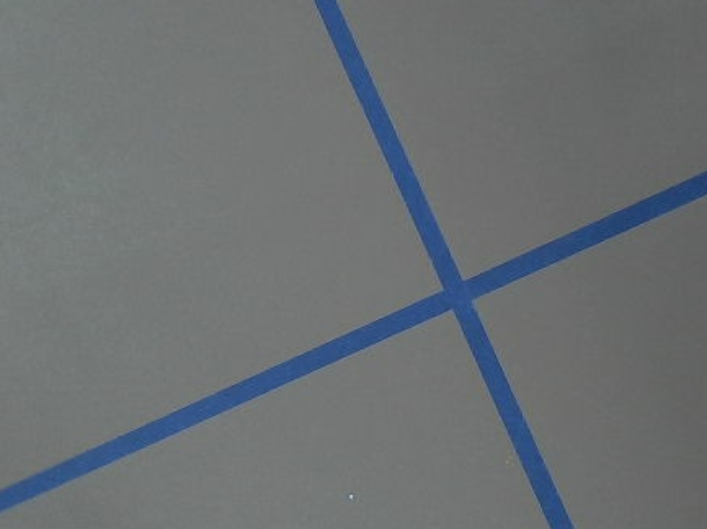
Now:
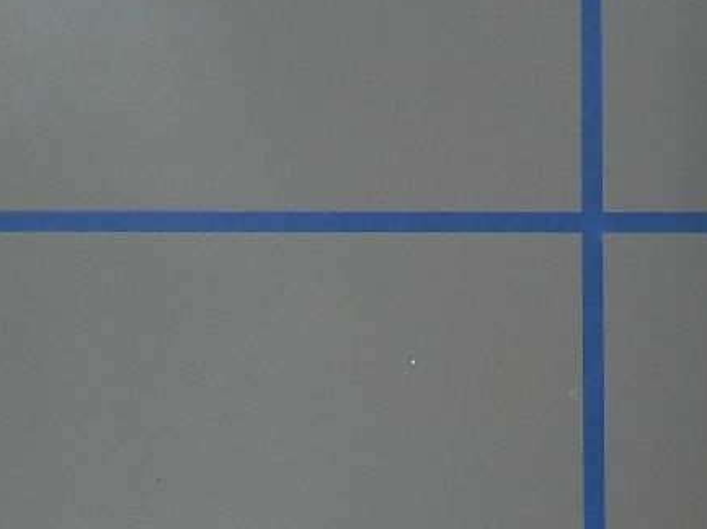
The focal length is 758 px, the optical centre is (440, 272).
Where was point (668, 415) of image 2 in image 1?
[608, 442]
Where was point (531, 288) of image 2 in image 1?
[429, 380]
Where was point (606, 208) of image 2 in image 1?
[464, 276]
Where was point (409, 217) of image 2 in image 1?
[291, 365]
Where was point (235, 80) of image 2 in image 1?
[85, 311]
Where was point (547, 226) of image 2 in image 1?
[419, 316]
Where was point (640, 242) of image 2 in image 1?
[510, 293]
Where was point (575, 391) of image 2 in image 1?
[512, 457]
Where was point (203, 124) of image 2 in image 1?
[74, 363]
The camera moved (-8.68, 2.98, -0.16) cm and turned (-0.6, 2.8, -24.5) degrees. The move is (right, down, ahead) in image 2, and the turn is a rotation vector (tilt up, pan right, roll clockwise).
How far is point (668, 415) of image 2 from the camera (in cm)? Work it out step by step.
In image 1: (608, 442)
Lens distortion: small
With the camera's turn undone = (608, 442) rotated by (0.6, -2.8, 24.5) degrees = (487, 479)
Disparity in x = 487 − 668 = -181 px
Pixels from centre = 487 − 440 = 47 px
Depth = (focal length × move right − pixels from centre × move ahead) / disparity = (758 × (-8.68) − 47 × (-0.16)) / (-181) = (-6579.44 − (-7.52)) / (-181) = -6571.92 / (-181) = 36.3 cm
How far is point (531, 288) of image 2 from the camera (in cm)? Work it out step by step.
In image 1: (429, 380)
Lens distortion: small
With the camera's turn undone = (429, 380) rotated by (0.6, -2.8, 24.5) degrees = (351, 350)
Disparity in x = 351 − 531 = -180 px
Pixels from centre = 351 − 440 = -89 px
Depth = (focal length × move right − pixels from centre × move ahead) / disparity = (758 × (-8.68) − (-89) × (-0.16)) / (-180) = (-6579.44 − 14.24) / (-180) = -6593.68 / (-180) = 36.6 cm
